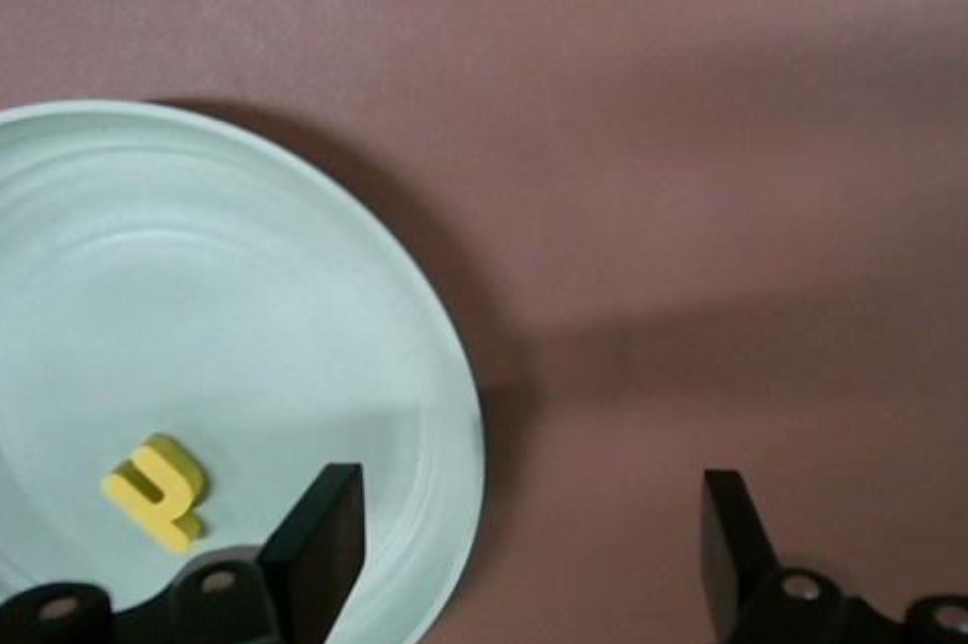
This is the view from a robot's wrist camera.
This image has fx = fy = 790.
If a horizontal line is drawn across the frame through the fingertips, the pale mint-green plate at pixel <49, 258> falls above it.
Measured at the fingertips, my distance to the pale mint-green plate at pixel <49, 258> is 17 centimeters.
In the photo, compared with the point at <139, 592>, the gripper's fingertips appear higher.
